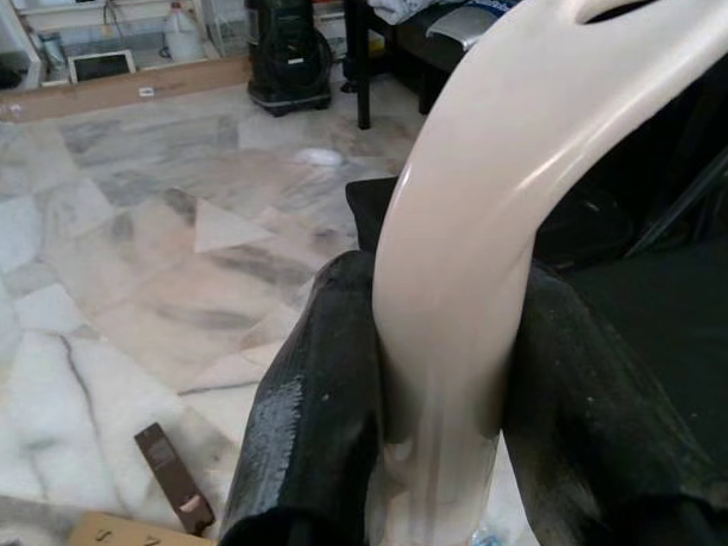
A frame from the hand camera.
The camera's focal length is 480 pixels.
How far does the camera sit from the spot at pixel 145,525?
74.7 centimetres

Please identify which of the spot at pixel 38,364 and the spot at pixel 375,302 is nearest the camera.
the spot at pixel 375,302

how far behind the spot at pixel 407,334, depth-wise, is the spot at pixel 200,372?
89.7 centimetres

Which is closest to the camera between the spot at pixel 525,351 and the spot at pixel 87,352?
the spot at pixel 525,351

Find the distance between the spot at pixel 38,364 and the spot at pixel 200,372.
33.9 centimetres

